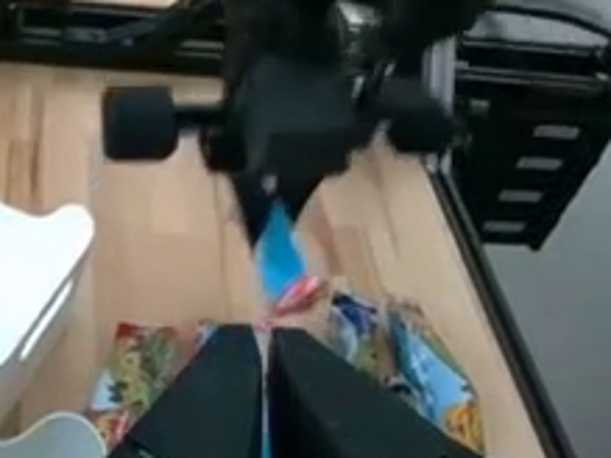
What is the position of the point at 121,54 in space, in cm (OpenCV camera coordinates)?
(-15.3, -14.4, 72.9)

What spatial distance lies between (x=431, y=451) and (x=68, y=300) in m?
0.458

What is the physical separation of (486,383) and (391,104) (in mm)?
217

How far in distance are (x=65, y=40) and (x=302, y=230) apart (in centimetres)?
25.3

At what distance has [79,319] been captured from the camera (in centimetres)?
55.3

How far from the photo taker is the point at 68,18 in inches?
29.09

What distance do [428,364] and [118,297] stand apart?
7.82 inches

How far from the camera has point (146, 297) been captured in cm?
58.1

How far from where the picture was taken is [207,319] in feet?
1.905

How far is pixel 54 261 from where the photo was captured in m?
0.524

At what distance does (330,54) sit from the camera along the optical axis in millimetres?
449

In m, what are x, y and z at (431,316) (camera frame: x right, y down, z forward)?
(0.082, 0.059, 0.634)

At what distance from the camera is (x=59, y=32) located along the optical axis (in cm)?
72.3

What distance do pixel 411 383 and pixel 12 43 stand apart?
1.344ft

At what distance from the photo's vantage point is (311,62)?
44.7 centimetres

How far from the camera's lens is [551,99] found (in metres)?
0.855

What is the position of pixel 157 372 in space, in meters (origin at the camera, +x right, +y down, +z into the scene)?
(-0.087, 0.083, 0.518)
